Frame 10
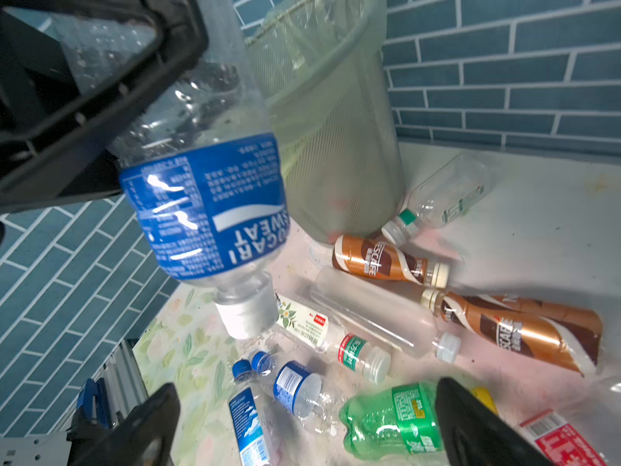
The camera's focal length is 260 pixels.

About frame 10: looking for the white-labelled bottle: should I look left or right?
Right
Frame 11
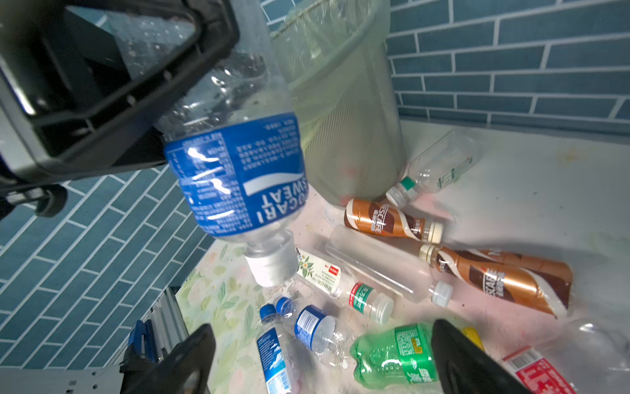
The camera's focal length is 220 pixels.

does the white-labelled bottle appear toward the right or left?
Right
